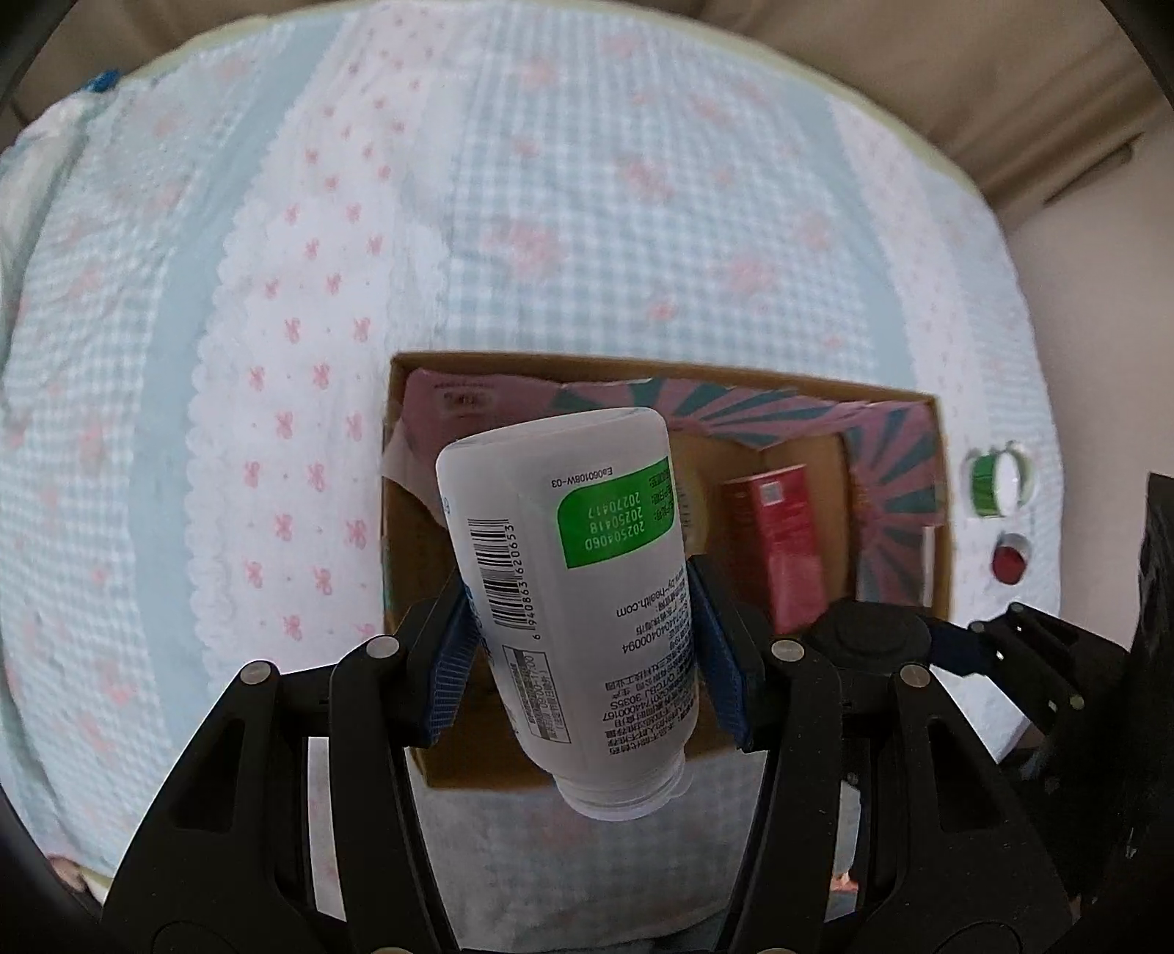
(1) what depth is the open cardboard box @ <400, 514> at
(in inches) Round it.
Solution: 6 inches
(2) 1 inch wide hole, the green label @ <618, 516> pass or not
Solution: Yes
